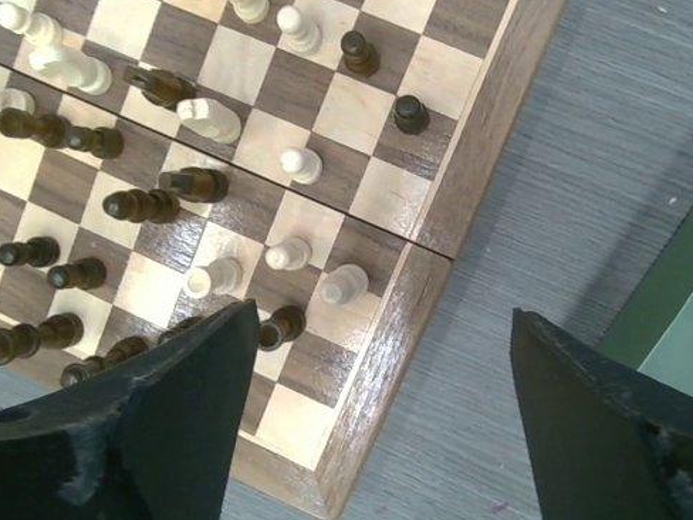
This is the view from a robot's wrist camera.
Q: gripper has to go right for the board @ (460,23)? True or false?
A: true
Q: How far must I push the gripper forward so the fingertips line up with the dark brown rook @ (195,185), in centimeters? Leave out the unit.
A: 8.9
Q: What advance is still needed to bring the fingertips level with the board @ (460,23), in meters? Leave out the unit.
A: 0.157
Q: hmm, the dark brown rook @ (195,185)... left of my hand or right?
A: left
